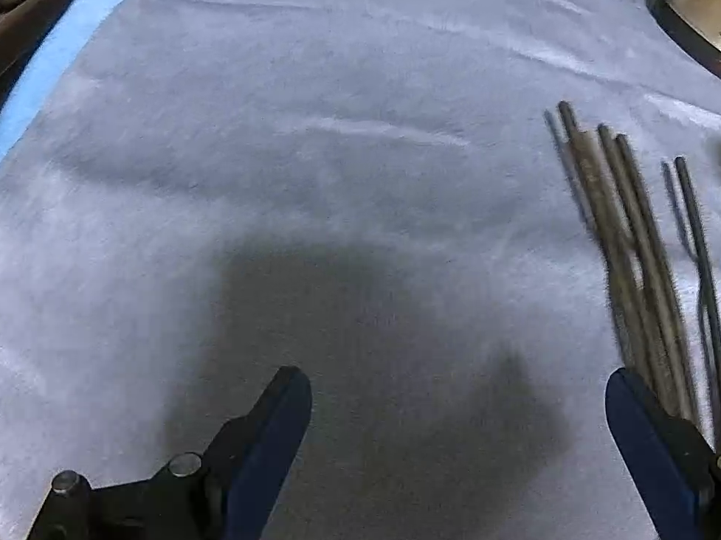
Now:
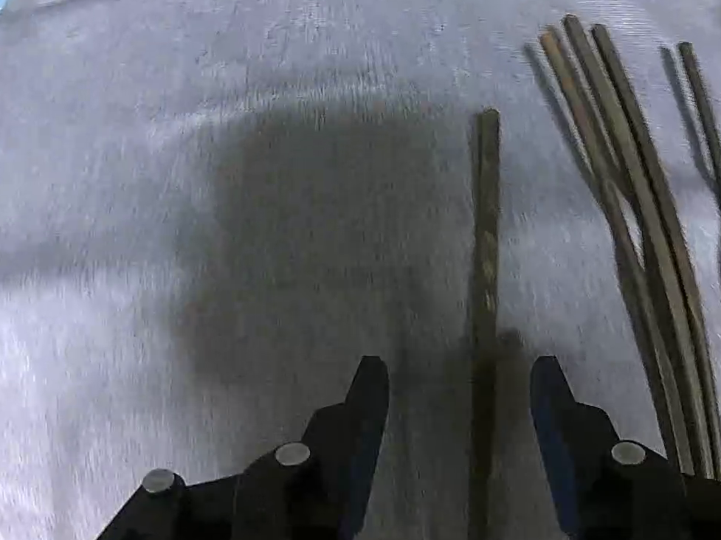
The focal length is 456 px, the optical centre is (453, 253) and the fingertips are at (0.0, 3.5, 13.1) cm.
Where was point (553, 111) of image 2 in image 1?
[573, 192]
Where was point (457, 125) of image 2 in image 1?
[500, 183]
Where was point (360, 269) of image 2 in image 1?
[390, 262]
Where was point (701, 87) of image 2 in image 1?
[690, 189]
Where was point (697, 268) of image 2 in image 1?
[681, 308]
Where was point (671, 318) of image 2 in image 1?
[658, 337]
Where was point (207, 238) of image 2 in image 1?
[283, 207]
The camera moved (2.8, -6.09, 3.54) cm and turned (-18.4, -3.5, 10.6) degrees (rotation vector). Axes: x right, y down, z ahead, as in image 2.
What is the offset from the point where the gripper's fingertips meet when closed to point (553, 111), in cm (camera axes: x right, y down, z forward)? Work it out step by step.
Same point in image 1: (573, 192)
Lens distortion: small
With the camera's turn undone = (573, 192) rotated by (18.4, 3.5, -10.6) degrees = (589, 0)
Shift in y = 0 − 111 = -111 px
Pixels from centre = 0 − 253 = -253 px
Depth = (focal length × move down − pixels from centre × move ahead) / shift = (456 × (-6.09) − (-253) × 3.54) / (-111) = (-2777.04 − (-895.62)) / (-111) = -1881.42 / (-111) = 16.9 cm
Right of the camera ≈ 3.9 cm
Down from the camera ≈ -5.5 cm
Offset = (right, down, depth) − fingertips = (3.9, -5.5, 16.9) − (0.0, 3.5, 13.1) = (3.9, -9.0, 3.8) cm
Is that point where the fingertips would close? no
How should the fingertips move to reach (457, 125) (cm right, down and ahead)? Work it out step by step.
Same point in image 1: (500, 183)
Lens distortion: small
With the camera's turn undone = (500, 183) rotated by (18.4, 3.5, -10.6) degrees = (505, 7)
Shift in y = 7 − 125 = -118 px
Pixels from centre = 7 − 253 = -246 px
Depth = (focal length × move down − pixels from centre × move ahead) / shift = (456 × (-6.09) − (-246) × 3.54) / (-118) = (-2777.04 − (-870.84)) / (-118) = -1906.2 / (-118) = 16.2 cm
Right of the camera ≈ 0.2 cm
Down from the camera ≈ -4.7 cm
Offset = (right, down, depth) − fingertips = (0.2, -4.7, 16.2) − (0.0, 3.5, 13.1) = (0.2, -8.2, 3.1) cm
Is that point where the fingertips would close? no
